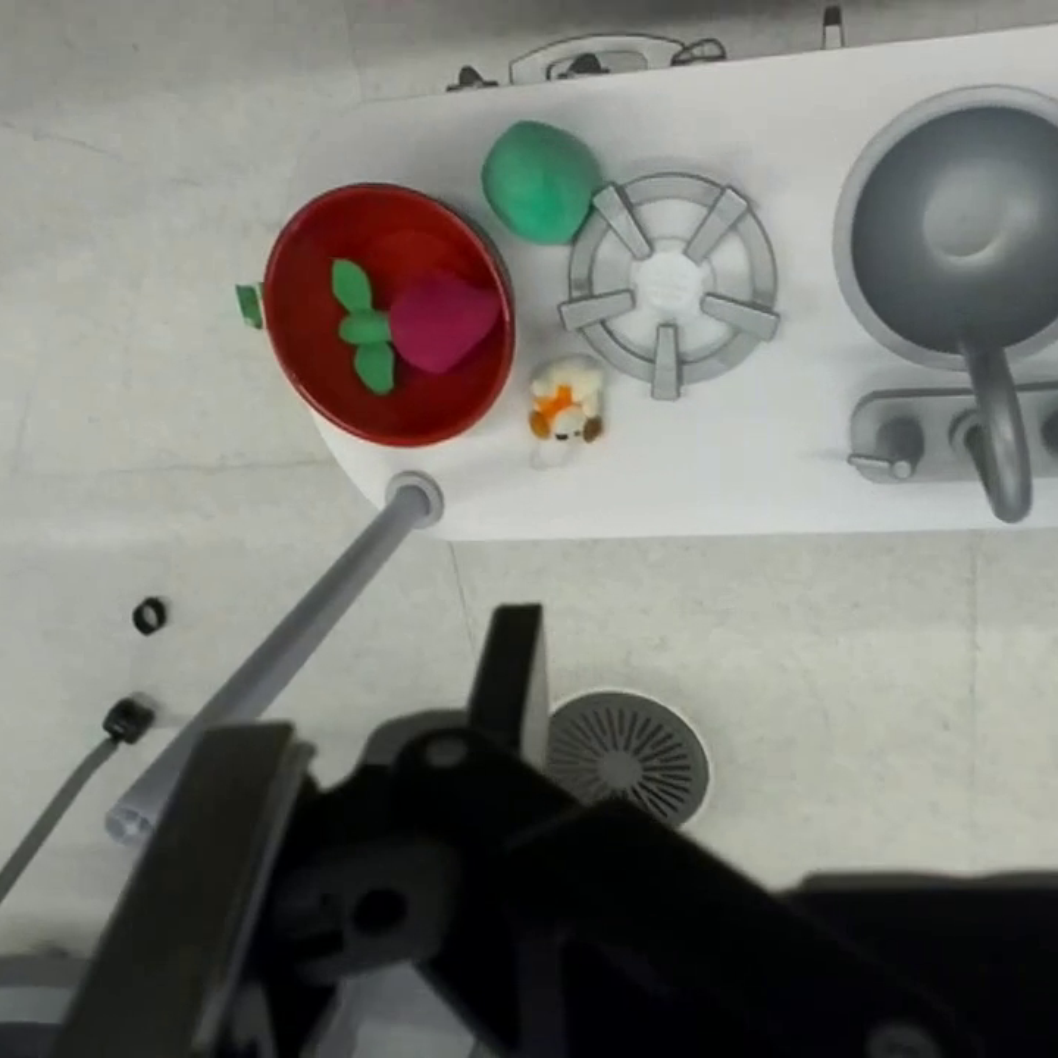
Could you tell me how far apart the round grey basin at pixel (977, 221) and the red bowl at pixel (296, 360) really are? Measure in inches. 16.8 inches.
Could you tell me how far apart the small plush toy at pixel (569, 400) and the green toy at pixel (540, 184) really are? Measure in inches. 5.5 inches.
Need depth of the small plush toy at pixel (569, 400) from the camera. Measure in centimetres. 69.9 centimetres.
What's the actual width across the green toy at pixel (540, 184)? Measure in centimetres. 6.7 centimetres.
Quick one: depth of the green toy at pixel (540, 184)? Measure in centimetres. 62.1 centimetres.
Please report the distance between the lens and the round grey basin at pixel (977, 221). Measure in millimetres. 638 millimetres.
